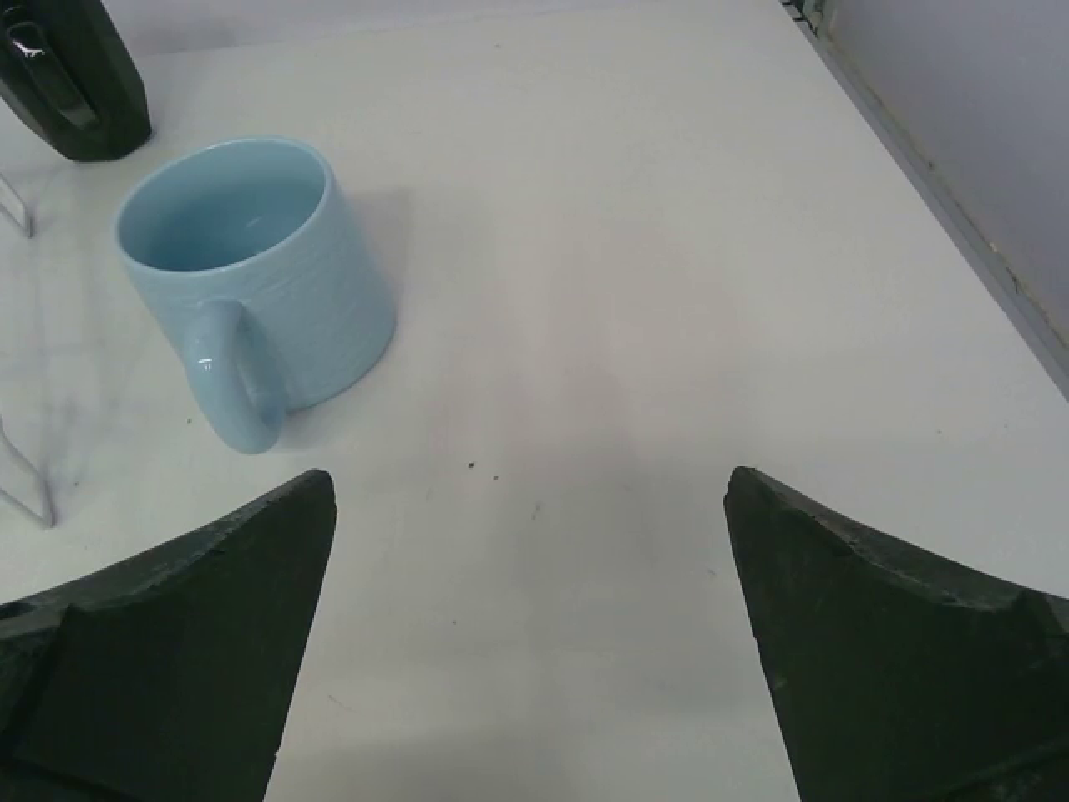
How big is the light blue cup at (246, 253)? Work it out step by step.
Real span ≈ 12.3 cm
Edge pixels: (193, 155), (325, 399)
Span in pixels = √((325 - 193)² + (399 - 155)²) = 277 px
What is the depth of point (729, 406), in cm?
29.3
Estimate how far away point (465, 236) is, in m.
0.37
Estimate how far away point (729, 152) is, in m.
0.41
